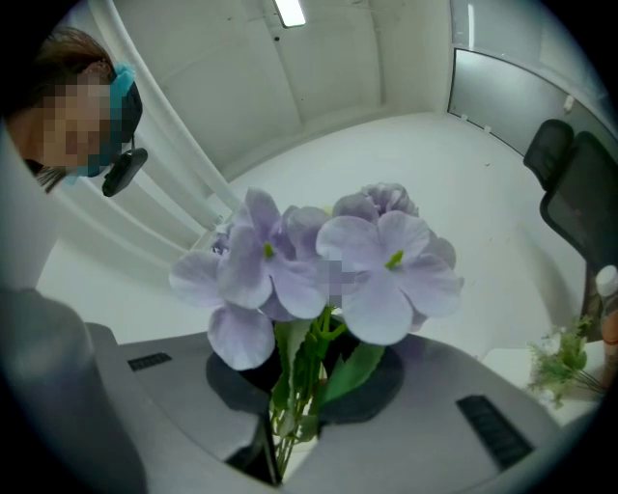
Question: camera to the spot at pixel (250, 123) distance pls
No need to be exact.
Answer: 128 centimeters

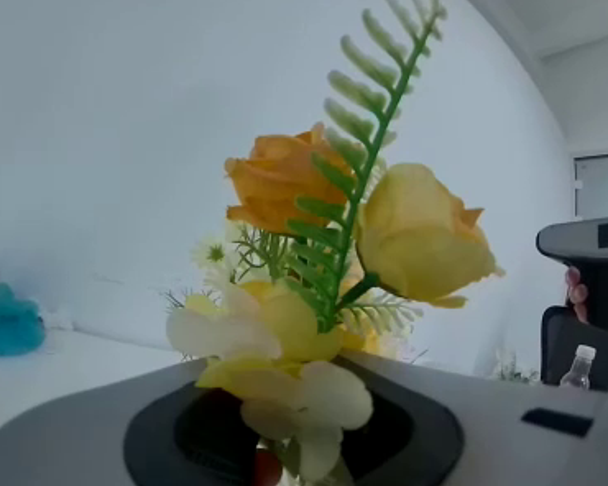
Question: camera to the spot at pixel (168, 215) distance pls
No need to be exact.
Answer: 44 centimeters

